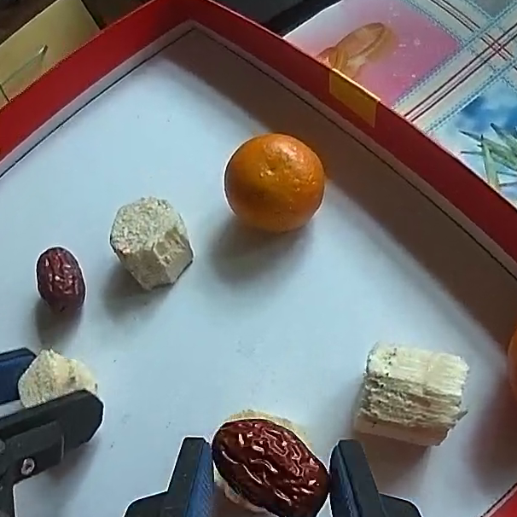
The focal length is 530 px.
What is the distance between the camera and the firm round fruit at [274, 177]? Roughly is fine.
16 centimeters

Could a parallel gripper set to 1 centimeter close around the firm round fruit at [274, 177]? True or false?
false

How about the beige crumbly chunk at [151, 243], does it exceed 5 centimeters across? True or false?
false

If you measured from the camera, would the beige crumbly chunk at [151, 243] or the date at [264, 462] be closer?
the date

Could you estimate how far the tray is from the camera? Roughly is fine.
17 centimeters

